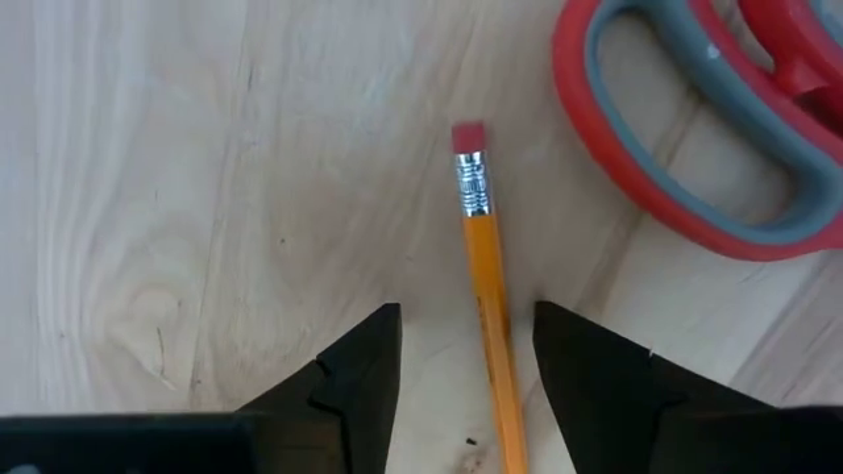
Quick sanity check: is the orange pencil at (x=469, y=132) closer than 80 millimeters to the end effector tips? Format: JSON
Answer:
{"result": true}
